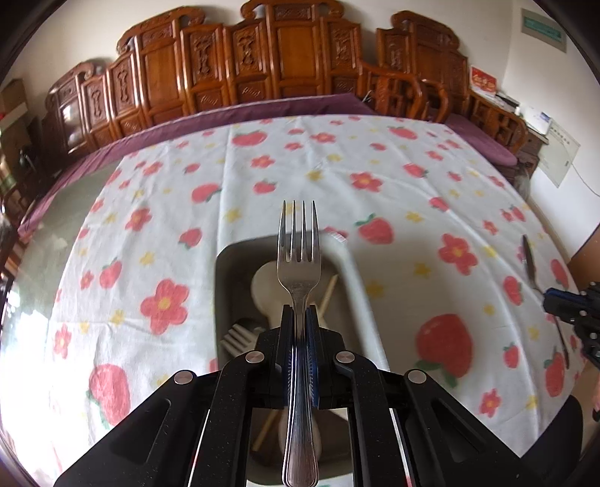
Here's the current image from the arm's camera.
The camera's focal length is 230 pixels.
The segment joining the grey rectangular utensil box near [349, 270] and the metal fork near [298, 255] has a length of seven centimetres.
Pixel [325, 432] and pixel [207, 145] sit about fifty-five centimetres from each other.
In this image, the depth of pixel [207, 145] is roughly forty-six centimetres.
